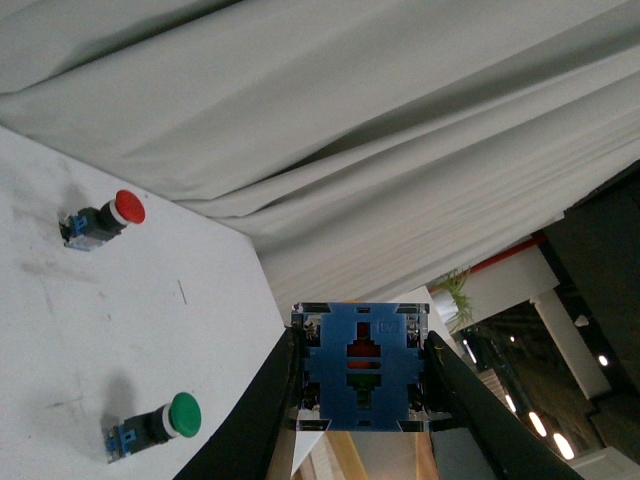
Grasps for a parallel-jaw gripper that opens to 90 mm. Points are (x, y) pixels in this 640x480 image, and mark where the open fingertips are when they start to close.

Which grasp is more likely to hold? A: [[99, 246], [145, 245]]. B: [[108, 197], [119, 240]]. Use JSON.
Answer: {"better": "B", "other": "misses"}

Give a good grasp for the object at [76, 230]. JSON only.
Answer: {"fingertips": [[103, 195], [116, 239]]}

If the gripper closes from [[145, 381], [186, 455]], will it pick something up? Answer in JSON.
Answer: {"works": true}

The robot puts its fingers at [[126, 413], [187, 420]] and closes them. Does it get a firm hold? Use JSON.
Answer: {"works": true}

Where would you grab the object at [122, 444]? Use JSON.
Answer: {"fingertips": [[150, 392], [170, 460]]}

